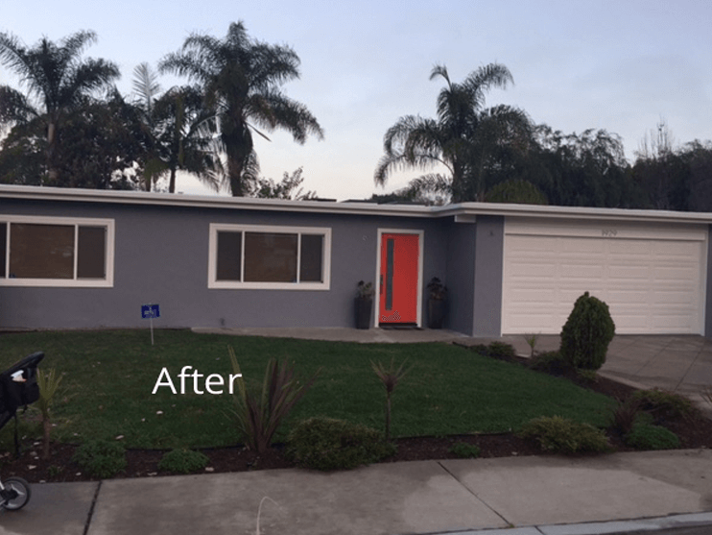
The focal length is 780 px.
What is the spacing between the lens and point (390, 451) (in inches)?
264

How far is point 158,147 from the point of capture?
27760 mm

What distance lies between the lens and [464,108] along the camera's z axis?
26160 millimetres

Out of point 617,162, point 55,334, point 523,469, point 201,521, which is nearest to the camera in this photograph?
point 201,521

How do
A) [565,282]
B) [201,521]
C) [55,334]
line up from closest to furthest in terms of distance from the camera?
[201,521]
[55,334]
[565,282]

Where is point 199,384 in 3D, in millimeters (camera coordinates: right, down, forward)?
(-1866, 1393, 9244)

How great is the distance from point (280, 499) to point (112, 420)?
2.64 meters

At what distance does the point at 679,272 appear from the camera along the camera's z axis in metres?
16.6

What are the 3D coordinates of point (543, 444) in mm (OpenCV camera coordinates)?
(1682, 1583, 6980)

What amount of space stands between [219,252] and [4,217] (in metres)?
4.01

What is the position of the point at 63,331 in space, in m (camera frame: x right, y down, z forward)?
(-5.28, 1.16, 14.03)

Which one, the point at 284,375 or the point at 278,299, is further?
the point at 278,299

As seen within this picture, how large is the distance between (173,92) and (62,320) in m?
13.7

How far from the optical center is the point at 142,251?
49.4 ft

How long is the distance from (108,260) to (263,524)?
10766 mm

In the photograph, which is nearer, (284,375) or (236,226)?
(284,375)

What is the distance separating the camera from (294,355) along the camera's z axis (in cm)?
1158

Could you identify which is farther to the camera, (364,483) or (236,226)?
(236,226)

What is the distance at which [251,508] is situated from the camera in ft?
17.8

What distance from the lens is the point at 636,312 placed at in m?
16.4

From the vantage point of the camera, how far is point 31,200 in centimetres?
1444

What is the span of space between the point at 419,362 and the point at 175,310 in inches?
234

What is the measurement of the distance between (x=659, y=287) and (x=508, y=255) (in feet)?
11.8
